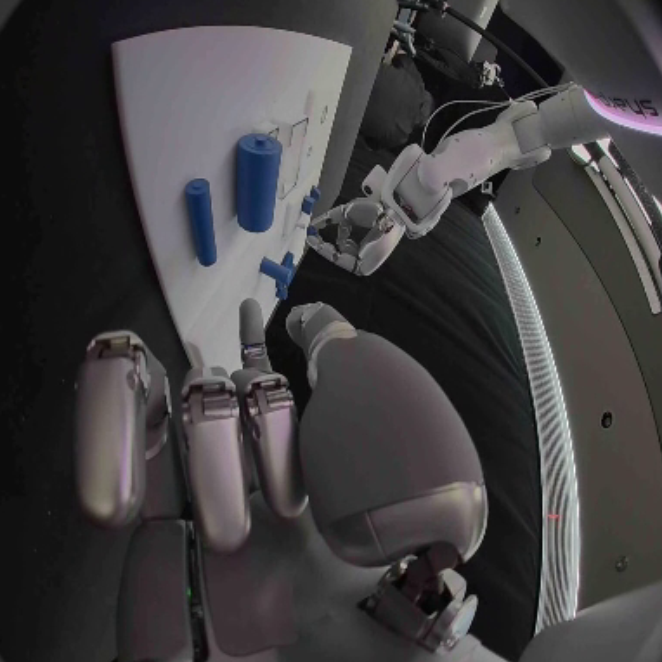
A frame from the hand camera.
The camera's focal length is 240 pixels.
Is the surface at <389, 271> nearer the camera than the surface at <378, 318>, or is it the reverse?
The surface at <378, 318>
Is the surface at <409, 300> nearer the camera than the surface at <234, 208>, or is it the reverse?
The surface at <234, 208>
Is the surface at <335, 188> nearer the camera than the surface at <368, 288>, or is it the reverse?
The surface at <335, 188>
